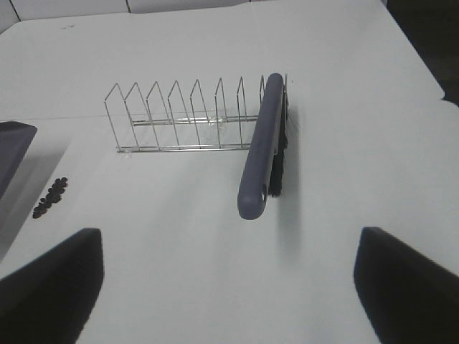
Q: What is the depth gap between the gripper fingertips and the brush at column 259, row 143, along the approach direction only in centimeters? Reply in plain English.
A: The approach-axis offset between the TCP and the brush at column 259, row 143 is 30.2 centimetres.
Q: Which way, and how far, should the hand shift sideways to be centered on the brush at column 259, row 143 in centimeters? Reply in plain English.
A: I need to move sideways to line up with the brush at column 259, row 143, and the move is 4.2 centimetres right.
